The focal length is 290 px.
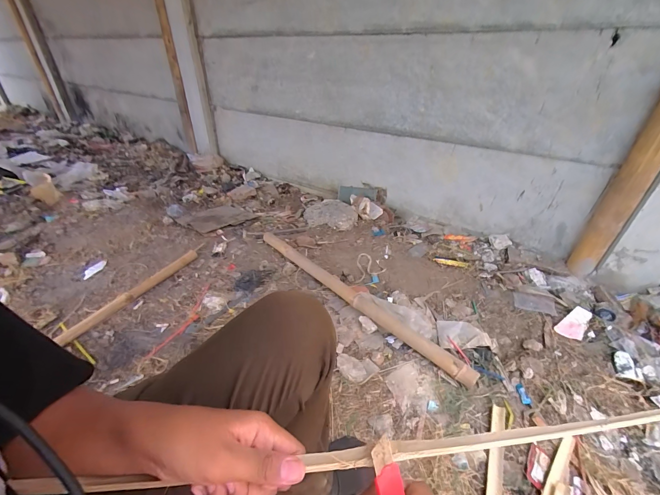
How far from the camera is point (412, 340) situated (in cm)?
87.5

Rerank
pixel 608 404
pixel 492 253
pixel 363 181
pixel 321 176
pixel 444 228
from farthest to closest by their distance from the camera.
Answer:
1. pixel 321 176
2. pixel 363 181
3. pixel 444 228
4. pixel 492 253
5. pixel 608 404

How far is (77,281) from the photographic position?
1.090 metres

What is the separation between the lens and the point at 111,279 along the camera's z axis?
1079mm

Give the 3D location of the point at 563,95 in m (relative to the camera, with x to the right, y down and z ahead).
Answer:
(0.790, -0.514, 0.959)

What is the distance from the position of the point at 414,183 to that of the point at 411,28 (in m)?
0.628

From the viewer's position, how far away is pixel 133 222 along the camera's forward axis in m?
1.383

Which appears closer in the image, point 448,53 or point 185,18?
point 448,53

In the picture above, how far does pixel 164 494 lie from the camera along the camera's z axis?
0.928 ft

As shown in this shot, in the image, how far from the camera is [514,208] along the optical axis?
3.996 feet

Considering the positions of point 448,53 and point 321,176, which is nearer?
point 448,53

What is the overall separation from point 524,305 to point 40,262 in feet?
5.982

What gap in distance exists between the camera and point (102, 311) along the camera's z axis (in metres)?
0.954

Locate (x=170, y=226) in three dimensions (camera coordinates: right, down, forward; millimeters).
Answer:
(-761, -100, 1387)

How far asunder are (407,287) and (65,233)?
59.38 inches

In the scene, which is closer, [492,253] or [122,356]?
[122,356]

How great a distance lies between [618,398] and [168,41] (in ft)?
8.034

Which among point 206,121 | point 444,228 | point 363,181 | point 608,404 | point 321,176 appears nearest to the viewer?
point 608,404

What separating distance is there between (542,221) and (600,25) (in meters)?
0.644

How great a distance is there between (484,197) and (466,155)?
0.202 meters

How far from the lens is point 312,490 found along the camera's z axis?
488 millimetres

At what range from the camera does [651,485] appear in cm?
60.1

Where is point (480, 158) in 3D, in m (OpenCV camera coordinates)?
(0.640, -0.379, 1.212)
